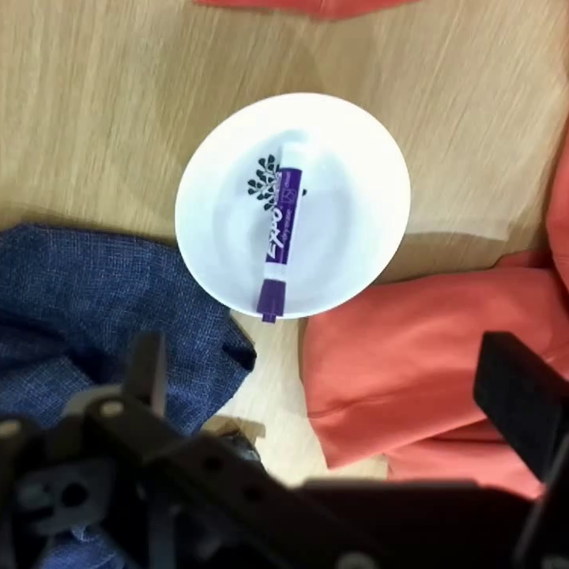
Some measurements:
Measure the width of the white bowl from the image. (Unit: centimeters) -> 14.5 cm
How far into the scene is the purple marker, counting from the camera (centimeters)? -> 36.6 cm
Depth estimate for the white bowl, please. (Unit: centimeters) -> 39.3 cm
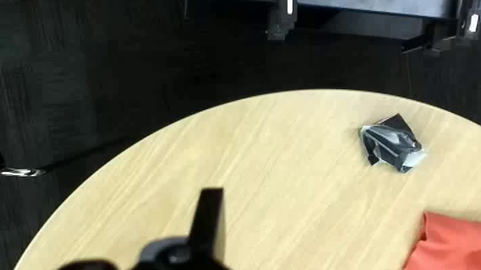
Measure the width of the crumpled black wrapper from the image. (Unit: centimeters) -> 6.3 cm
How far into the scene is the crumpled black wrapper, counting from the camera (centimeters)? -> 61.0 cm
